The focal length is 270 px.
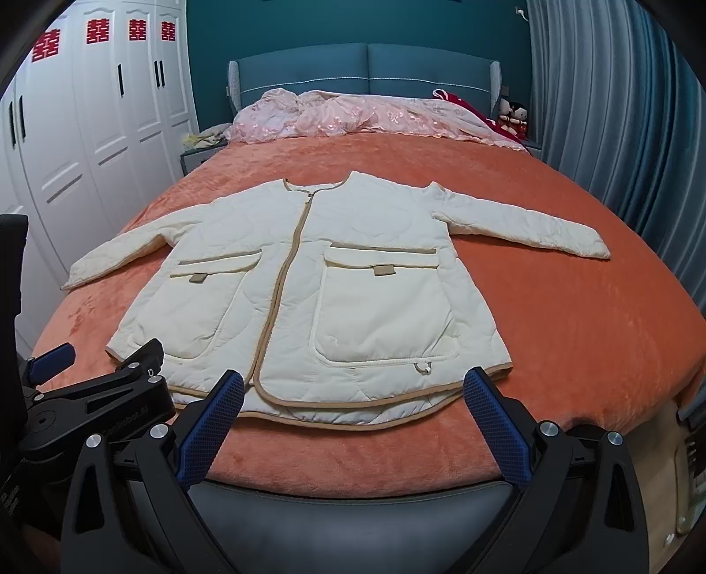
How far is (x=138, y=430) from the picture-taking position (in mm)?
80

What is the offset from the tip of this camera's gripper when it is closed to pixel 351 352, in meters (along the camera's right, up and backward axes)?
(-0.004, -0.015, -0.126)

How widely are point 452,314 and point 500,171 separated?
31.95 inches

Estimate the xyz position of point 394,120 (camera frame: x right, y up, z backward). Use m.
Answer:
(0.208, 0.946, -1.240)

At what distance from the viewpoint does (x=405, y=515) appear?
18.0 centimetres

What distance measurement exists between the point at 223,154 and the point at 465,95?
5.235 ft

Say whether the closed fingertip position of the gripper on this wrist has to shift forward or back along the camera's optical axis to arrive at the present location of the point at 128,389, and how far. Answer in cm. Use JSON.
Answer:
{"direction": "back", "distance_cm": 4.5}

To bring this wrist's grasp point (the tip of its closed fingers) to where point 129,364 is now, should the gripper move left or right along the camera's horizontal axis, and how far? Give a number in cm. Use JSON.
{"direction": "left", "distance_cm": 11.8}

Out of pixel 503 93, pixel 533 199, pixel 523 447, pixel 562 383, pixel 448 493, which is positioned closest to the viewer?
pixel 523 447

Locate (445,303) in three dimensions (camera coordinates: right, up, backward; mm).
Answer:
(102, -7, -303)

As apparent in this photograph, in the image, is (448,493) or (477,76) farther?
(477,76)

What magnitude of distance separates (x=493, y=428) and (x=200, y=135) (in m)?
2.25

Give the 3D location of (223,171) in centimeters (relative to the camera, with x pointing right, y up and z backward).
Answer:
(-49.7, 47.4, -86.9)

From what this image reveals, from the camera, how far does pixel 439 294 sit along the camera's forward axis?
12.37 inches

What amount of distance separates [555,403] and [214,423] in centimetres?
30.9

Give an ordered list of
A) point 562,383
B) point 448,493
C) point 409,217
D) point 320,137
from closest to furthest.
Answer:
1. point 448,493
2. point 562,383
3. point 409,217
4. point 320,137

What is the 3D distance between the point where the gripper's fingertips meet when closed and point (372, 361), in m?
0.13

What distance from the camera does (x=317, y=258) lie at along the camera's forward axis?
38.5cm

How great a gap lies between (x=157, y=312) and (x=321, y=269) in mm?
240

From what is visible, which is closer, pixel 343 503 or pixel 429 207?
pixel 343 503

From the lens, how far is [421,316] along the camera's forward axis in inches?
11.30

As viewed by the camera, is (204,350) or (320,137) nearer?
(204,350)

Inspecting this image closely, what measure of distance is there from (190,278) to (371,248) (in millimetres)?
278

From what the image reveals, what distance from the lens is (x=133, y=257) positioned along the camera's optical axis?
426 millimetres

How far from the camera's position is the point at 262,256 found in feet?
1.31

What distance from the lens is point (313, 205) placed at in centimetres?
52.6

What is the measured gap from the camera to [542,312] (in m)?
0.32
